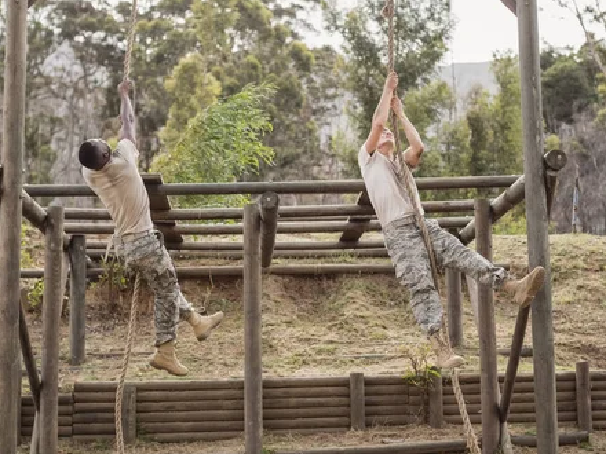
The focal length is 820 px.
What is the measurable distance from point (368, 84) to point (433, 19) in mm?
2751

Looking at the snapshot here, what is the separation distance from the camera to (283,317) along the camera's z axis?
386 inches

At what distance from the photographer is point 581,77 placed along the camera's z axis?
2632cm

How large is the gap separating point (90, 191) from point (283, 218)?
5.22ft

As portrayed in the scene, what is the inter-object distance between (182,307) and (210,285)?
4735mm

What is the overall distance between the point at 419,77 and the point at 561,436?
52.2 feet

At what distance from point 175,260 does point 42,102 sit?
2008 centimetres

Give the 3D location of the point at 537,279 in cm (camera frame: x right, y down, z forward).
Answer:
(136, 31, 475)

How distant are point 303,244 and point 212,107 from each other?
389cm

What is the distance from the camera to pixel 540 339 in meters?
5.07

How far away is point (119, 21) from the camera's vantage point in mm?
28701

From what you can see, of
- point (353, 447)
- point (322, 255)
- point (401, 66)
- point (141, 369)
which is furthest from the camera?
point (401, 66)

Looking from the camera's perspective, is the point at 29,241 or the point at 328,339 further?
the point at 29,241

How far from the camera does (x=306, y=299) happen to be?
10.4 m

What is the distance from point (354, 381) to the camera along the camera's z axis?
272 inches

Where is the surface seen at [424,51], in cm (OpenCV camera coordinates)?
(323, -465, 2164)

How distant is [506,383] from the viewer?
19.2ft

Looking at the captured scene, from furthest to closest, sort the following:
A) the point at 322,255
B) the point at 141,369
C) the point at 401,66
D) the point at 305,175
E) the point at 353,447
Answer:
1. the point at 305,175
2. the point at 401,66
3. the point at 322,255
4. the point at 141,369
5. the point at 353,447

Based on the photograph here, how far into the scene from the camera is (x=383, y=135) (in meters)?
5.43

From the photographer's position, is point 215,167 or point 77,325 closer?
point 77,325

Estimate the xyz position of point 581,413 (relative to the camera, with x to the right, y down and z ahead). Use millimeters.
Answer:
(2376, 1590, 7005)

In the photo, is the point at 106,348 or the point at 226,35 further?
the point at 226,35

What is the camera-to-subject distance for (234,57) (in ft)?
84.8
